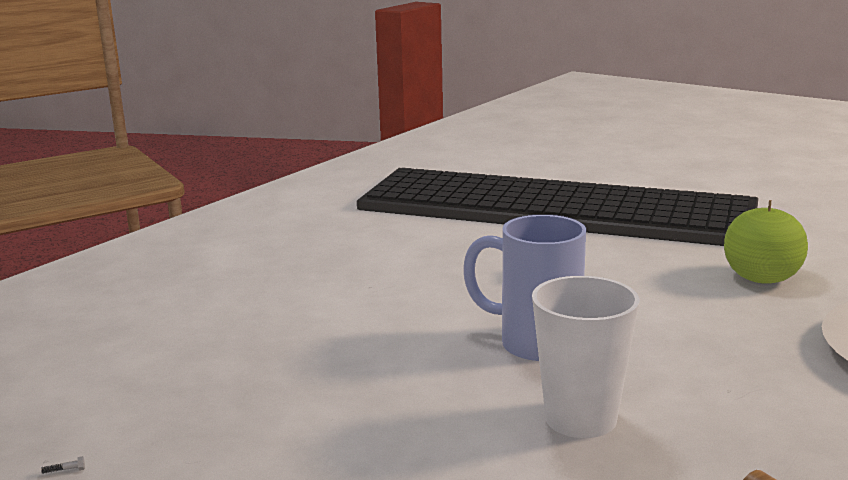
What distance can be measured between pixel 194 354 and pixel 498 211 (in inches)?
15.67

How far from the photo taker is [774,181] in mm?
1178

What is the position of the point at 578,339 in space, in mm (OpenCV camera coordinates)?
(101, 65, 632)

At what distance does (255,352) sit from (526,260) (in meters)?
0.237

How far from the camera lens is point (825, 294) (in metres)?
0.874

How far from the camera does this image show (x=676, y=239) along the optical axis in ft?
3.284

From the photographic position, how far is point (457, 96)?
3.920 m

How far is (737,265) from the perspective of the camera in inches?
34.87

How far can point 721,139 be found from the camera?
135.8 centimetres

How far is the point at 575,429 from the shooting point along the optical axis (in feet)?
2.185

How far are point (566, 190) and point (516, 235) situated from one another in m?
0.338

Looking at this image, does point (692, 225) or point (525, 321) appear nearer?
point (525, 321)

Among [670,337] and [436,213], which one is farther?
[436,213]

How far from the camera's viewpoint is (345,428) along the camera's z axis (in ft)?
2.257

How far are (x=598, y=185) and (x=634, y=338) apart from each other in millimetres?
356

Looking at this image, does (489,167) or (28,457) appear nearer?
(28,457)

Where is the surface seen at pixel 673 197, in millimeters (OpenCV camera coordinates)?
(278, -47, 1081)
